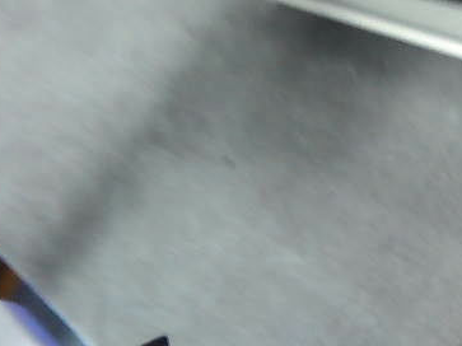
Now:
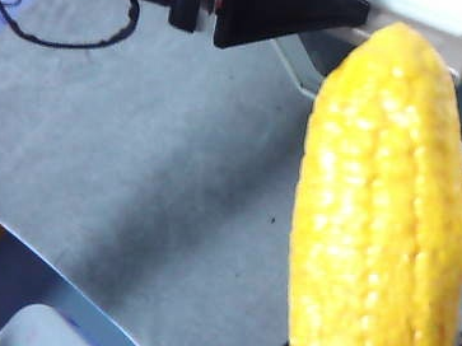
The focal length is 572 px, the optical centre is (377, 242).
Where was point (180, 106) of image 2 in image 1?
[118, 37]
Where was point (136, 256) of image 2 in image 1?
[80, 229]
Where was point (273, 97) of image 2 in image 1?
[220, 3]
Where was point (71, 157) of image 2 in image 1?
[12, 120]
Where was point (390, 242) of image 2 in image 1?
moved
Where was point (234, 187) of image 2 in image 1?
[182, 127]
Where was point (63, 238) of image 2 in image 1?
[7, 219]
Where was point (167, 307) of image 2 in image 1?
[114, 289]
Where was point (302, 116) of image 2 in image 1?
[256, 21]
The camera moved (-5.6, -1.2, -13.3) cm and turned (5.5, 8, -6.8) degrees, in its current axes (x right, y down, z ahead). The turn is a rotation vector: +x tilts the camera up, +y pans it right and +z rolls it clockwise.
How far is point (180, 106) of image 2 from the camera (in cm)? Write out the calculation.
Match in image 1: (118, 37)
Lens distortion: small
Corrected for the turn = (118, 37) rotated by (-5.5, -8, 6.8) degrees = (50, 50)
Shift in x = 50 - 180 = -130 px
Pixels from centre = 50 - 377 = -327 px
Depth = (focal length × move right - pixels from centre × move ahead) / shift = (572 × (-5.6) - (-327) × (-13.3)) / (-130) = (-3203.2 - 4349.1) / (-130) = -7552.3 / (-130) = 58.1 cm
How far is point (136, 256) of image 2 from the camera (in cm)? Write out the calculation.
Match in image 1: (80, 229)
Lens distortion: small
Corrected for the turn = (80, 229) rotated by (-5.5, -8, 6.8) degrees = (-29, 242)
Shift in x = -29 - 136 = -165 px
Pixels from centre = -29 - 377 = -406 px
Depth = (focal length × move right - pixels from centre × move ahead) / shift = (572 × (-5.6) - (-406) × (-13.3)) / (-165) = (-3203.2 - 5399.8) / (-165) = -8603 / (-165) = 52.1 cm
